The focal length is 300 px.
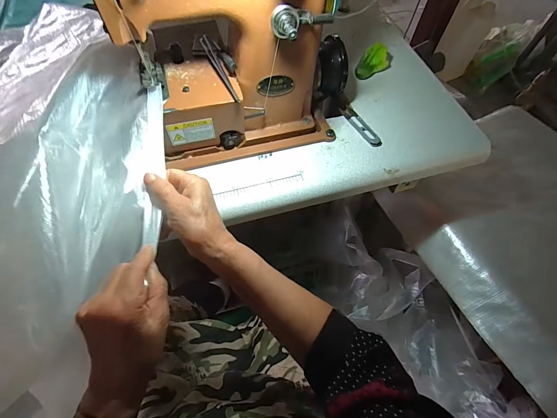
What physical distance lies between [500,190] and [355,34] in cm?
50.8

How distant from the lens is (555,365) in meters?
0.50

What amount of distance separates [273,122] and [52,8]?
1.743ft

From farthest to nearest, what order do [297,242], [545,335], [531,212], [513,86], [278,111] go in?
[513,86], [297,242], [531,212], [545,335], [278,111]

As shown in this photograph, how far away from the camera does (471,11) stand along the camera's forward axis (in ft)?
4.83

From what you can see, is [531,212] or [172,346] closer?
[172,346]

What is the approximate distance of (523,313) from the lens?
55.9 cm

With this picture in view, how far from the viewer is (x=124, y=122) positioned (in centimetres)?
36.1

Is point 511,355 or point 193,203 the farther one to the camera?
point 511,355

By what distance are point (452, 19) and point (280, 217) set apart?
133.9cm

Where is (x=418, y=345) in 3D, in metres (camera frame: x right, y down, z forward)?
(0.434, 0.422, 0.920)

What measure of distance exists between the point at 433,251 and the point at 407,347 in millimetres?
410

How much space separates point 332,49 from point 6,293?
0.52 m

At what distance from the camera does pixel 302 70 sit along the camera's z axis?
420mm

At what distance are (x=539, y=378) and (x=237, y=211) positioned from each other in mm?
582

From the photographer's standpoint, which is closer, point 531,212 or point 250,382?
point 250,382

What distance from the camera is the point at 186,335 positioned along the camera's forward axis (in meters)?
0.57

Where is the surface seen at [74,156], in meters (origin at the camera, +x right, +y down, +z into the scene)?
(-0.240, -0.062, 0.348)

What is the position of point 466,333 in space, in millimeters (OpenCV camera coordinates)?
(530, 351, 836)

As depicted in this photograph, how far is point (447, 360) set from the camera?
0.85 m

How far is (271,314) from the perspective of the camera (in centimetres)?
32.4

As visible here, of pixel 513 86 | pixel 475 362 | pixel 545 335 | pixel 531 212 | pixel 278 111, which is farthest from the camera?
pixel 513 86

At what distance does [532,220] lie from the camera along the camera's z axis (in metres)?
0.67
